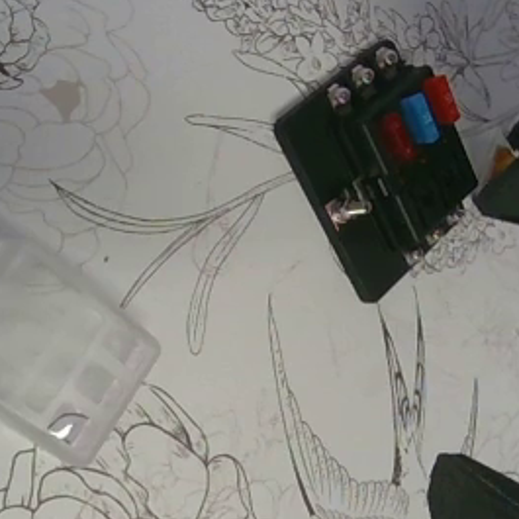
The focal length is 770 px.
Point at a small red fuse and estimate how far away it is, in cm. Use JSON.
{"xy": [394, 128], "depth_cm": 28.4}
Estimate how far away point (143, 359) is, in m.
0.245
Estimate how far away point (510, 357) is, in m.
0.378
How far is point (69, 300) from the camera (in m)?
0.241
